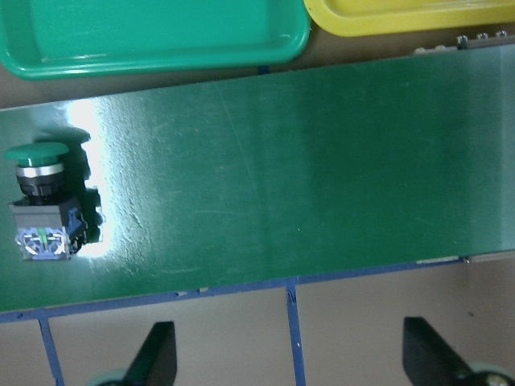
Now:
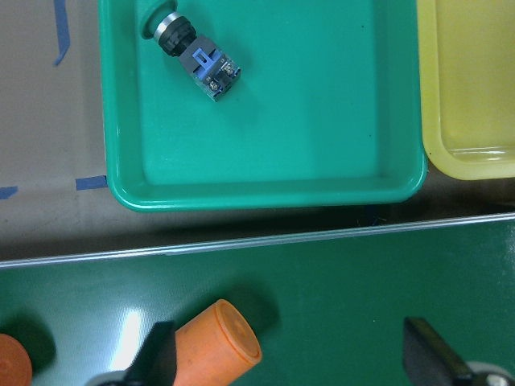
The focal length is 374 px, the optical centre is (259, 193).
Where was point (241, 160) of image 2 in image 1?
[131, 30]
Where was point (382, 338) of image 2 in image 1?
[256, 183]
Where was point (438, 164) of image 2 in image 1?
[319, 21]
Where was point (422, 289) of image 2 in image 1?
[291, 135]
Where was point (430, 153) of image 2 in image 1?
[309, 9]
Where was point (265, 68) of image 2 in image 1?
out of view
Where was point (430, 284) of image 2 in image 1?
[298, 129]
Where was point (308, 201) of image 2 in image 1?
[194, 64]
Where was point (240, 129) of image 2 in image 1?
out of view
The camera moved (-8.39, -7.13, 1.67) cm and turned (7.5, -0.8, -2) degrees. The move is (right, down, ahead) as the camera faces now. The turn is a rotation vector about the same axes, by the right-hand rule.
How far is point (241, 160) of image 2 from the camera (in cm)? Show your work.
Match in image 1: (131, 30)
Lens distortion: small
Without the rotation = (131, 30) rotated by (-7.5, 0.8, 2) degrees = (147, 82)
Disparity in x = 147 - 241 = -94 px
Pixels from centre = 147 - 259 = -112 px
Depth = (focal length · move right - pixels from centre · move ahead) / disparity = (374 · (-8.39) - (-112) · 1.67) / (-94) = (-3137.86 - (-187.04)) / (-94) = -2950.82 / (-94) = 31.4 cm
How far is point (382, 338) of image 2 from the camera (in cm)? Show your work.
Match in image 1: (256, 183)
Lens distortion: small
Without the rotation = (256, 183) rotated by (-7.5, 0.8, 2) degrees = (261, 232)
Disparity in x = 261 - 382 = -121 px
Pixels from centre = 261 - 259 = 2 px
Depth = (focal length · move right - pixels from centre · move ahead) / disparity = (374 · (-8.39) - 2 · 1.67) / (-121) = (-3137.86 - 3.34) / (-121) = -3141.2 / (-121) = 26.0 cm
